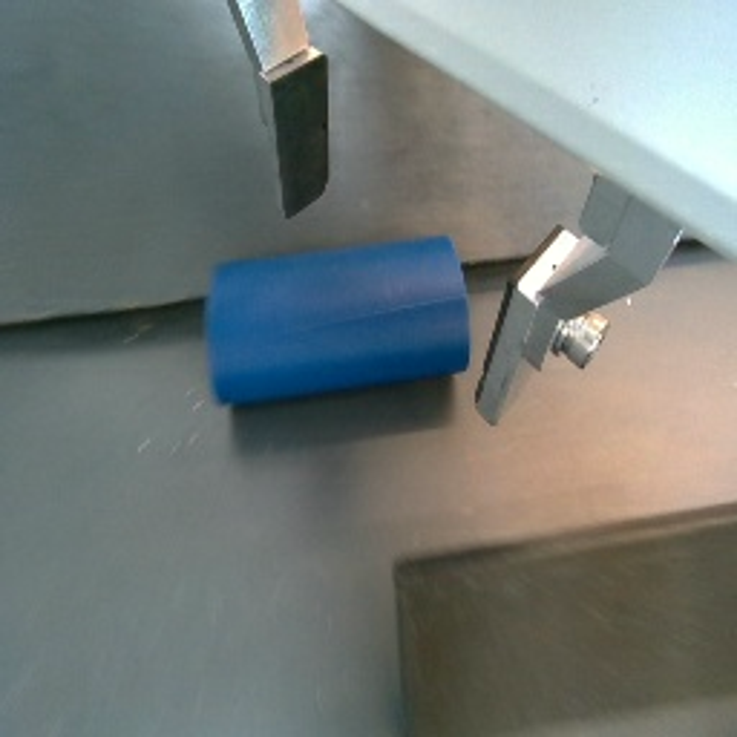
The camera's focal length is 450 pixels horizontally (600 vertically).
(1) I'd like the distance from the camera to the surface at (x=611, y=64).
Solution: About 61 mm
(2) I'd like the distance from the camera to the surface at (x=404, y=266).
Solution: About 177 mm
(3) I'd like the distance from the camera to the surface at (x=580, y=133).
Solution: About 64 mm
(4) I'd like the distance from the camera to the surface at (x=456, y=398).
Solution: About 190 mm
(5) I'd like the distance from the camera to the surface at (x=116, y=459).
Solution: About 180 mm
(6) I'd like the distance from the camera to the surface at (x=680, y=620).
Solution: About 122 mm
